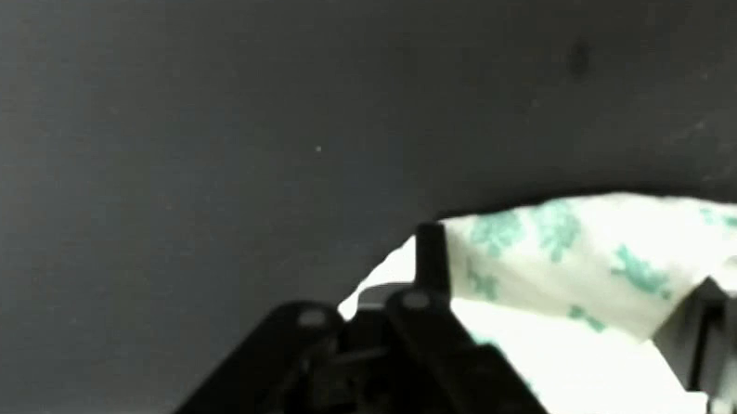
Operator: How far into the scene is the spot at pixel x=54, y=302, counting from the camera?
1) 792 millimeters 2) 225 millimeters 3) 422 millimeters
Robot: 2
Operator: The spot at pixel x=410, y=204 is how far from the spot at pixel x=309, y=356?
1) 69 millimeters 2) 121 millimeters 3) 211 millimeters 4) 367 millimeters
Robot: 1
Operator: The spot at pixel x=410, y=204 — depth?
1) 171 millimeters 2) 362 millimeters 3) 766 millimeters 4) 1621 millimeters
Robot: 1
Operator: what is distance of the spot at pixel x=603, y=66 to the camera
1) 135 millimeters 2) 69 millimeters
Robot: 1
